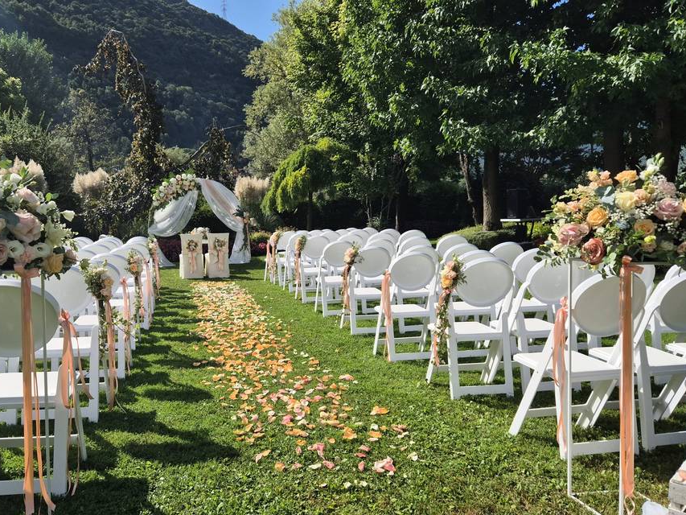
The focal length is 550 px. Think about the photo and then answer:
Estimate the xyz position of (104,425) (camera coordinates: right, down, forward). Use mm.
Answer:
(-1744, 1229, 4074)

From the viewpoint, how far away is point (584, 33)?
11.0m

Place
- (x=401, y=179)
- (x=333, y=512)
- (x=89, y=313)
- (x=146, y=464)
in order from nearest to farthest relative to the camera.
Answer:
(x=333, y=512) → (x=146, y=464) → (x=89, y=313) → (x=401, y=179)

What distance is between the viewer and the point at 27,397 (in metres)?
2.72

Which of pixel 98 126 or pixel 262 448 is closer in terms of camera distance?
pixel 262 448

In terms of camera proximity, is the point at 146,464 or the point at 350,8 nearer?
the point at 146,464

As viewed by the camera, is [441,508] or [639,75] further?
[639,75]

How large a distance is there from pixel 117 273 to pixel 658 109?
32.8 ft

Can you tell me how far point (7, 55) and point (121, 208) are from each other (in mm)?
40376

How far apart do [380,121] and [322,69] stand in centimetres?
728

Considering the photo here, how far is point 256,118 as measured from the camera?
38192mm

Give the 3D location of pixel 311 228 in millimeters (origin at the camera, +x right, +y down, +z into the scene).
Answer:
(-1322, -1206, 23375)

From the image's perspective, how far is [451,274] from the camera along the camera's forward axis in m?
4.47

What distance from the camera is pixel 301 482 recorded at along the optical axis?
10.3 ft

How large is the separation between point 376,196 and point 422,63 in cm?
865

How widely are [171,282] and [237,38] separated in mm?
61554

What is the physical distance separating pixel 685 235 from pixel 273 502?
7.88 ft

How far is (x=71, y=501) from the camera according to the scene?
298cm

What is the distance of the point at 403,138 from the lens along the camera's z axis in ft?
48.6

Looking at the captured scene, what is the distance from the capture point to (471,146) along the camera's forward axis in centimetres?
1142

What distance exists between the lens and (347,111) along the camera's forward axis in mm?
19390

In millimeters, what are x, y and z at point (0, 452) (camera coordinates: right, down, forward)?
(-2217, 1262, 3607)

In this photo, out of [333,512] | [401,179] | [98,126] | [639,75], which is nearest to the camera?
[333,512]
